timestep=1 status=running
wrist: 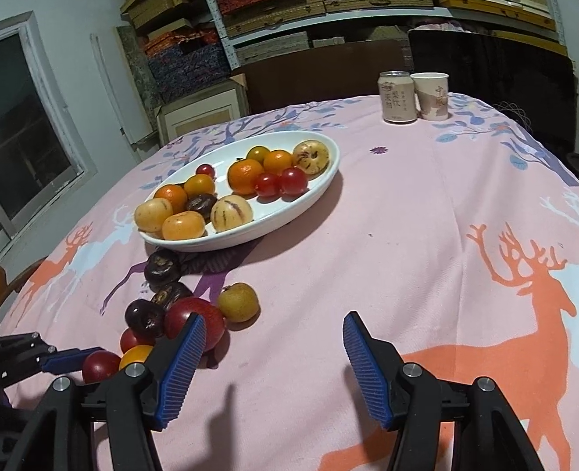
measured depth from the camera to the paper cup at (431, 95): 378 mm
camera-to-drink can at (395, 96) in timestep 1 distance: 392 mm
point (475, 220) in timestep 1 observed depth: 189 mm
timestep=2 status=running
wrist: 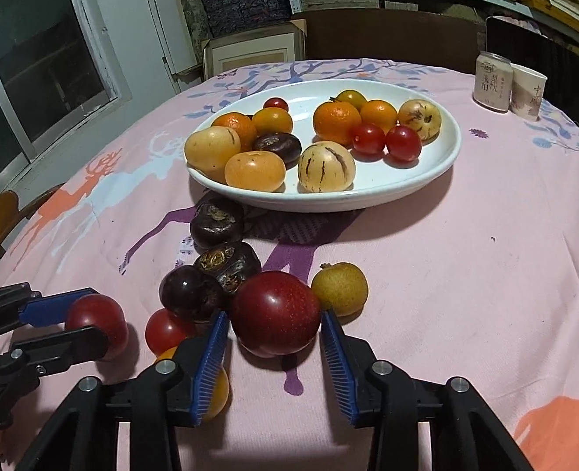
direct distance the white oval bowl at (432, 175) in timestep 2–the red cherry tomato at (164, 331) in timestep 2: 176 mm
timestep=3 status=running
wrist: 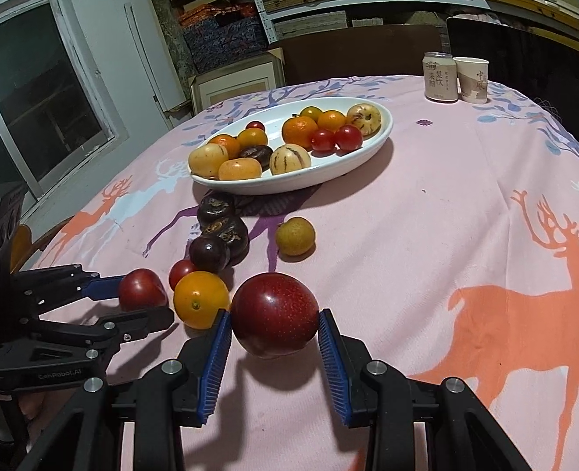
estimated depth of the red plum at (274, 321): 103 mm
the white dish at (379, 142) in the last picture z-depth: 231 mm
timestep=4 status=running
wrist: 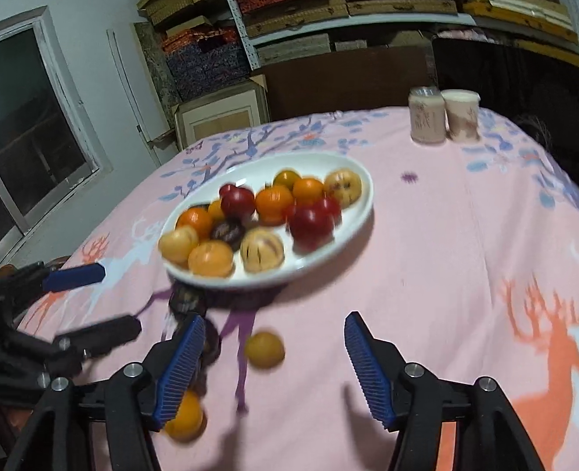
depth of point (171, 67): 1415 mm
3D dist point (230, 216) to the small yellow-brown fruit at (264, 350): 155 mm
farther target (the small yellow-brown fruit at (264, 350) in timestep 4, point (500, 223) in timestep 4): point (500, 223) in timestep 4
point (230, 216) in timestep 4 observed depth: 285 mm
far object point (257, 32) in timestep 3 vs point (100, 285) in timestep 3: point (257, 32) in timestep 3
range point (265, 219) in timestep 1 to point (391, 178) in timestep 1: 161 mm
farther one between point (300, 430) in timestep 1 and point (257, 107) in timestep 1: point (257, 107) in timestep 1
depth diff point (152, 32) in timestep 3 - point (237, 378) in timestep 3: 1018 mm
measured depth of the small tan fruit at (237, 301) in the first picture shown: 178 mm
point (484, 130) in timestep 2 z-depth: 255 mm
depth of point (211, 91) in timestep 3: 1434 mm
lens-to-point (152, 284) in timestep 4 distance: 288 mm
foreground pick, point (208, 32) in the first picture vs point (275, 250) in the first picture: point (275, 250) in the first picture
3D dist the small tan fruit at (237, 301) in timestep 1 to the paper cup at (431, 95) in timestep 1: 452 mm
